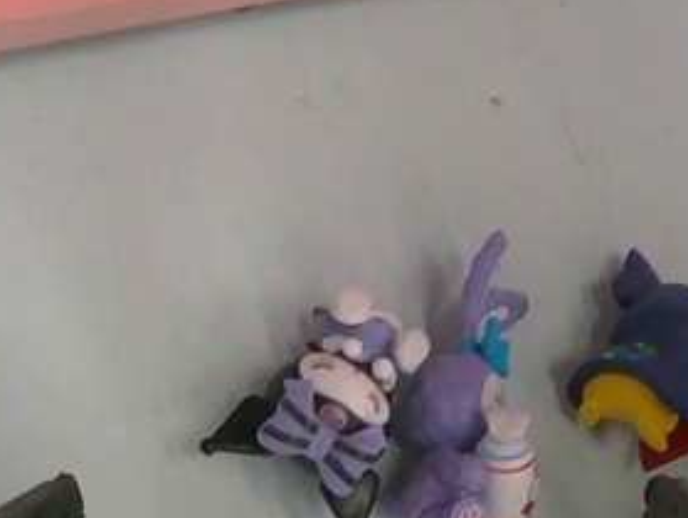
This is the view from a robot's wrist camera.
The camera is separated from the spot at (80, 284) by 27.0 cm.
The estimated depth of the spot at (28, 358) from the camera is 25.8 cm.
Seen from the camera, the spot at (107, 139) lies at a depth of 28.9 cm.
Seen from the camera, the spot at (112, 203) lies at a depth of 28.2 cm.
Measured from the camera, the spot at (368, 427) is 24.9 cm away.
